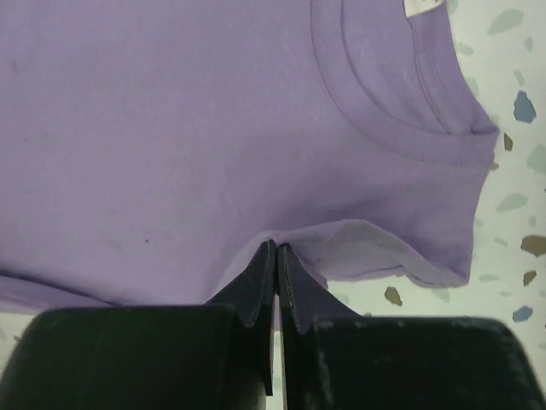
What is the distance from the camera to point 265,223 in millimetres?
272

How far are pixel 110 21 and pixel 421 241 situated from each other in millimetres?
285

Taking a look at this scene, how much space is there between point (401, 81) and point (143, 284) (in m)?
0.273

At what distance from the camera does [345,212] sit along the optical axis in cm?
25.9

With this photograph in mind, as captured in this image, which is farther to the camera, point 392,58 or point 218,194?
point 218,194

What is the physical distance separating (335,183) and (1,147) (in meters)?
0.292

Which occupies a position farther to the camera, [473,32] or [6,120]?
[6,120]

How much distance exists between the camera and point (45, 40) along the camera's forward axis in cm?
25.9

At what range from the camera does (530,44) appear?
0.689 ft

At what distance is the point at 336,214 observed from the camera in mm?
261

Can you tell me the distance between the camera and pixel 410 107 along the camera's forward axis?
23.1 centimetres

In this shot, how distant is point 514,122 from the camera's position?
0.733ft

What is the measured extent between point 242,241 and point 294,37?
0.159 metres

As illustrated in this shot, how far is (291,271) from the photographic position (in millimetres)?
106

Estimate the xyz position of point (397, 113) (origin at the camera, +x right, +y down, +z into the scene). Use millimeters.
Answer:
(83, -68, 234)

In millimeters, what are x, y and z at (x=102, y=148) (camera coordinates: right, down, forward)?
(-147, -51, 277)

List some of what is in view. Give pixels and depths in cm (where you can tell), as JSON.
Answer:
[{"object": "collar", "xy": [401, 102], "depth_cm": 23.2}, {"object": "white label", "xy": [424, 8]}]

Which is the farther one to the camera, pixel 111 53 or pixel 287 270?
pixel 111 53
